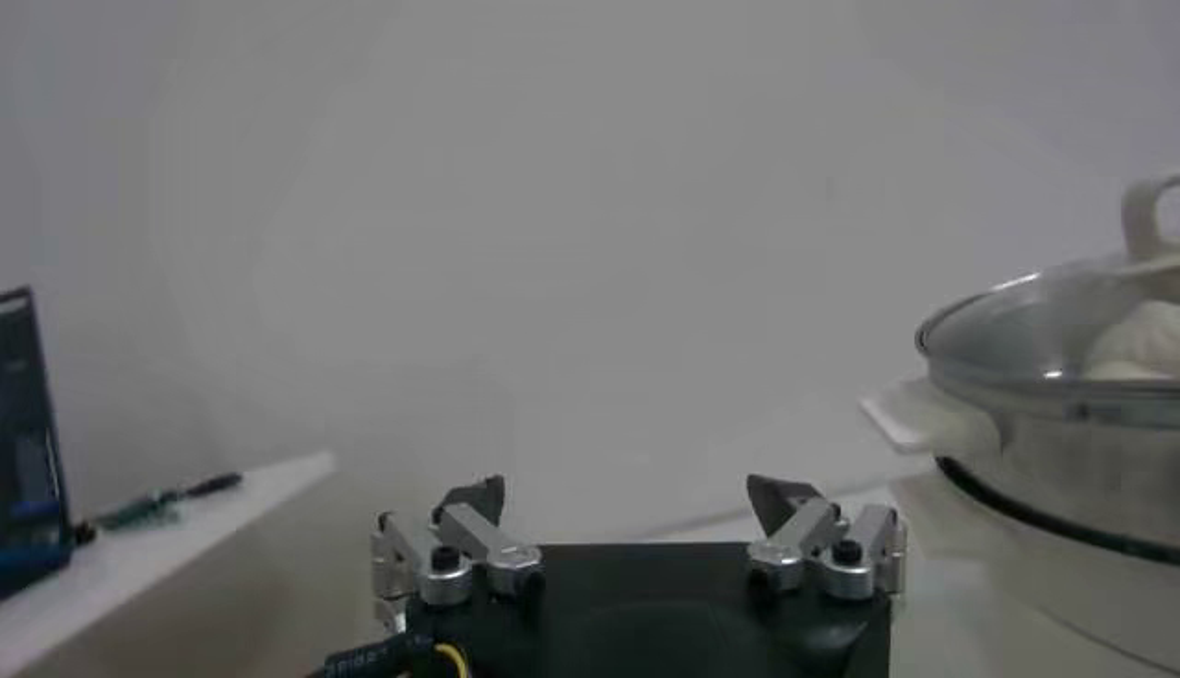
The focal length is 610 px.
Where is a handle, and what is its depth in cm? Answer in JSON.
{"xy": [932, 424], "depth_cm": 29.8}
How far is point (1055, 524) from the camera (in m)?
0.262
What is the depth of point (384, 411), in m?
0.719
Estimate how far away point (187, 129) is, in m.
0.698
